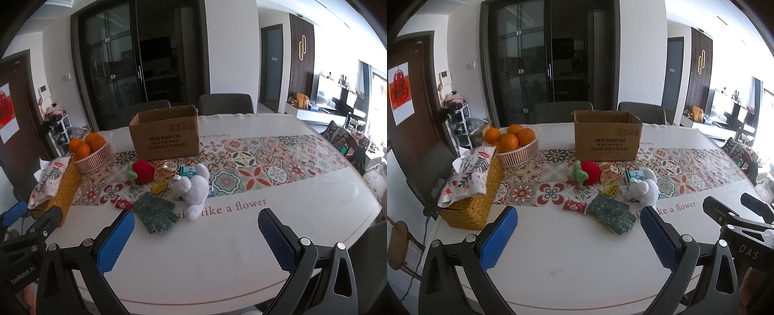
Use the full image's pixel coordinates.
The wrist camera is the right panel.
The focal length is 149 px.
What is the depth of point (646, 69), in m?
1.303
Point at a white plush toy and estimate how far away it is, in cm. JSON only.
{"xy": [643, 190], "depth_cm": 35.4}
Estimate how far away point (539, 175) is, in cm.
49.6
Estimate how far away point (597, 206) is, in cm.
36.3
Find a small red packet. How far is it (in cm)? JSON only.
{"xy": [574, 206], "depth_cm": 37.5}
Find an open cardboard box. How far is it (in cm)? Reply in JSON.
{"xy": [606, 135], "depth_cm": 48.2}
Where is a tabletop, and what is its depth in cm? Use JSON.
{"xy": [571, 264], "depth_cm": 26.7}
